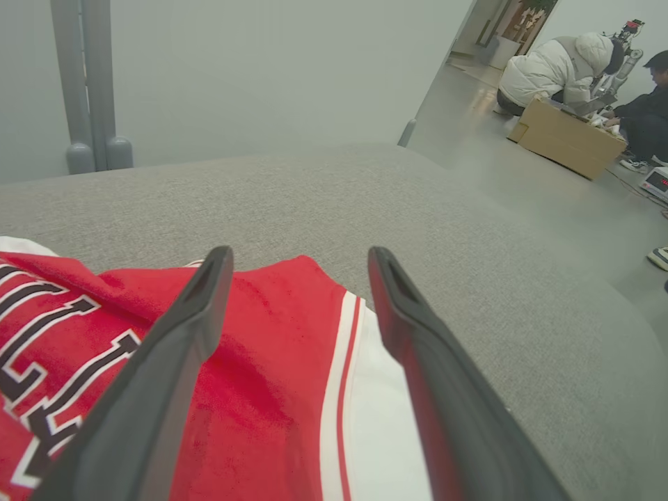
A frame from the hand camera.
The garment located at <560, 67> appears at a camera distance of 200.2 cm.
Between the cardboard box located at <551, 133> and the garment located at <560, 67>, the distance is 41.0 cm.
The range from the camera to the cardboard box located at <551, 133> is 202.6 cm.
